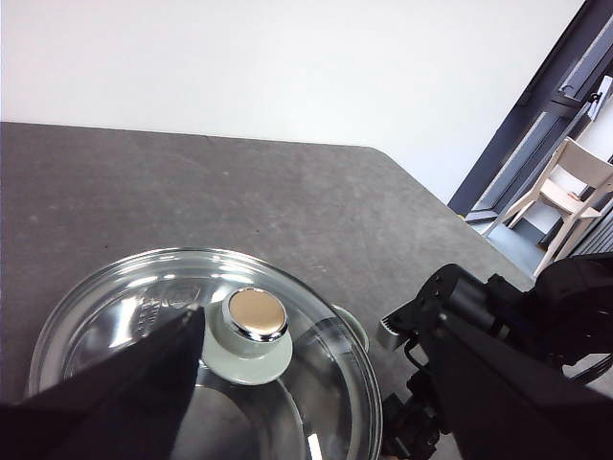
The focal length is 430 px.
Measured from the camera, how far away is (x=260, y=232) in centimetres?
68.5

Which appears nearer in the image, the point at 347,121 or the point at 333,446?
the point at 333,446

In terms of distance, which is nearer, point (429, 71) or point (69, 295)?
point (69, 295)

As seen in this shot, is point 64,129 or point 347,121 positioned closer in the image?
point 64,129

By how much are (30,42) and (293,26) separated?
438 mm

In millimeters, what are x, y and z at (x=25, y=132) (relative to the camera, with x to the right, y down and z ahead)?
(-431, -146, 652)

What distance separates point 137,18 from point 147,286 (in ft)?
1.66

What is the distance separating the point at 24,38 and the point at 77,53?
7.0cm

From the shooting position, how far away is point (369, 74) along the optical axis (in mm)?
1020

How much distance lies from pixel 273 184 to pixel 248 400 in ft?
1.54

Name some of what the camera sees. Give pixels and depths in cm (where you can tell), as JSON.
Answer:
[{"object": "knob", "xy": [257, 315], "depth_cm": 28.0}, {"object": "chair", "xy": [582, 164]}, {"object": "lid", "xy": [114, 315], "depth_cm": 31.7}]

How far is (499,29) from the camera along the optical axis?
3.835ft

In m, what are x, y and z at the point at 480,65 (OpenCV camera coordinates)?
(0.467, -0.463, 1.226)

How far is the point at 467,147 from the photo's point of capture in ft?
4.90

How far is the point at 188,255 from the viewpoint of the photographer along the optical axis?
0.39 meters

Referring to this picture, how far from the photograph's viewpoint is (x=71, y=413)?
7.3 cm

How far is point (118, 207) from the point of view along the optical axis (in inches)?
23.57

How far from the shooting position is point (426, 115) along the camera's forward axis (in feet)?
4.06
